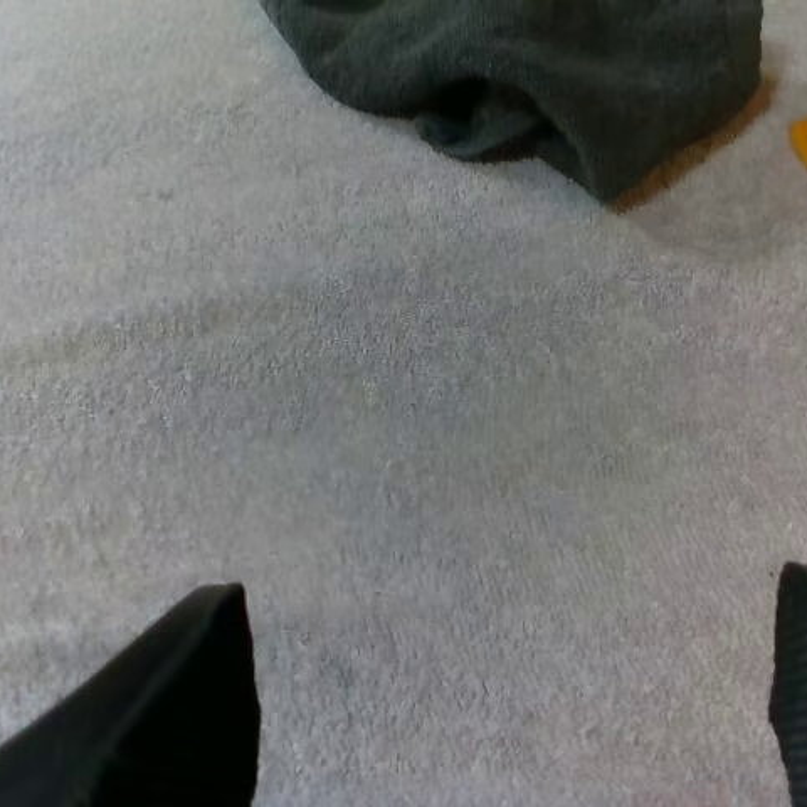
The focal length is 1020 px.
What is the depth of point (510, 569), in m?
0.31
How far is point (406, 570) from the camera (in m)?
0.32
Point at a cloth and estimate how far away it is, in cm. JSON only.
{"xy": [601, 88], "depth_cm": 38.3}
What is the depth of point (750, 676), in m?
0.28
